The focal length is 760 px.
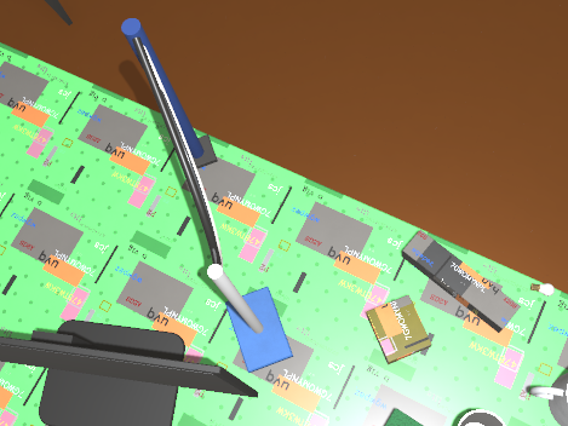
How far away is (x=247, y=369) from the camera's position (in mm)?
1211

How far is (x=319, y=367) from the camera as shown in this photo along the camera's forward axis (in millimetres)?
1216

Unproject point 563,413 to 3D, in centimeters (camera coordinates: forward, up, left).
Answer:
(109.9, -28.2, -39.4)

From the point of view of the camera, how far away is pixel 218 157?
1.342 m

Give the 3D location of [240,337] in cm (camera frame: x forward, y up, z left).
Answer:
(122.6, -19.8, 7.0)

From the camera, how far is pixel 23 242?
132.7cm

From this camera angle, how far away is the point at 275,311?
123.4 cm

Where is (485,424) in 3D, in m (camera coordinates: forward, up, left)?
(1.154, -0.313, -0.298)

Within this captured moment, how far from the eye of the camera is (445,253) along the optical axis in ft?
3.980

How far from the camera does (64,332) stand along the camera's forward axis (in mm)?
1261

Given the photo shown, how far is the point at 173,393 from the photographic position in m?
1.214

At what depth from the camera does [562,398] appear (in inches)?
42.77
